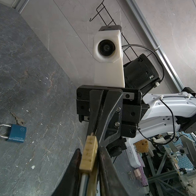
> What is the depth value of the brass padlock at (x=88, y=153)? I need it in inches.
3.0 inches
> How far is the brass padlock at (x=88, y=153) displaced vertically from the end effector's aim, in the end effector frame? I need it in inches.
up 0.7 inches
> How far left or right should I steer the arm to line up with the smaller blue padlock at (x=16, y=133)? I need it in inches.
left 6.9 inches
> how much further does the gripper need to advance to be level with the smaller blue padlock at (x=16, y=133)
I need it in inches.
5.3 inches
